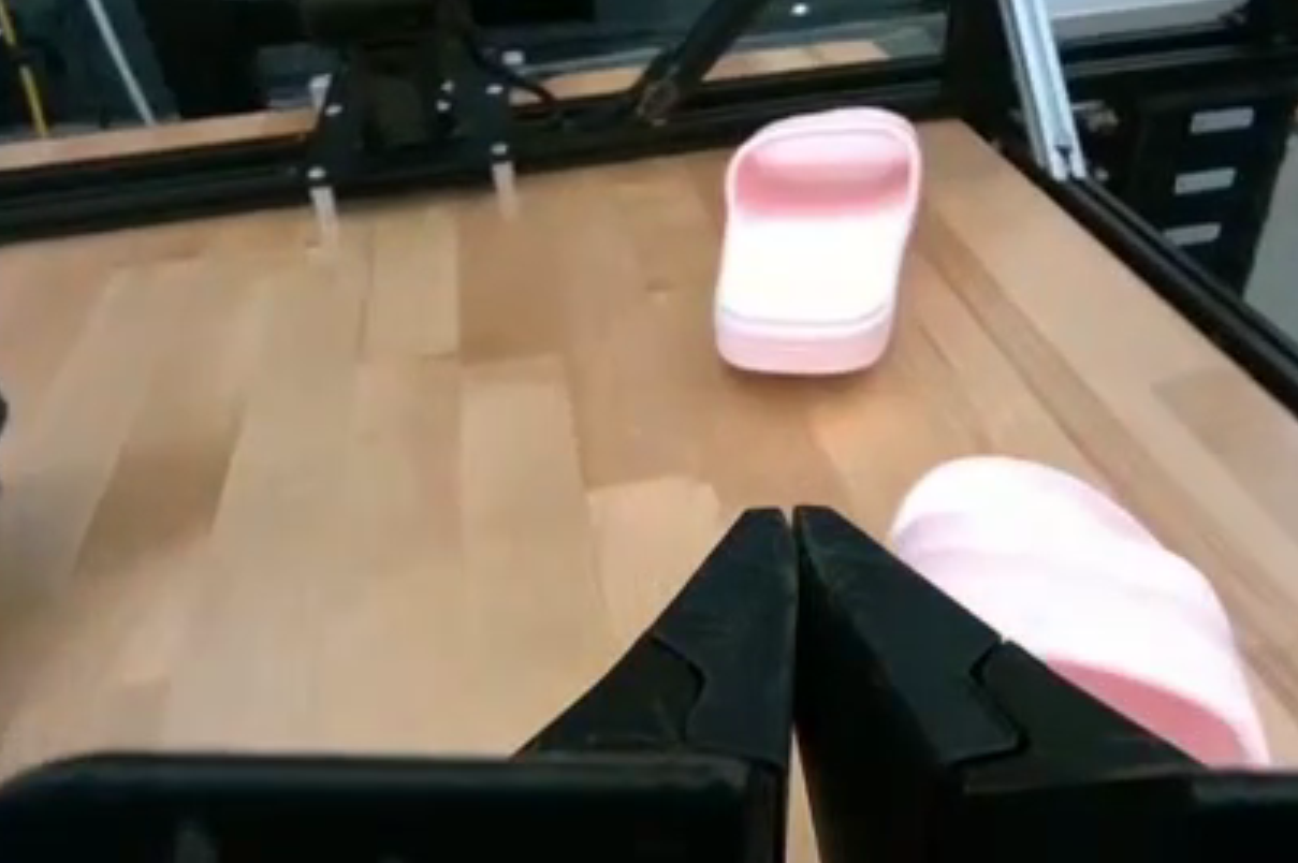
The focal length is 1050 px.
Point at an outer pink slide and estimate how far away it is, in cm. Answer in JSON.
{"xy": [826, 172], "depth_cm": 53.2}
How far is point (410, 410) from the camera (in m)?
0.45
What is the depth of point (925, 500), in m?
0.35
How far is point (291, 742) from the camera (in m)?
0.31
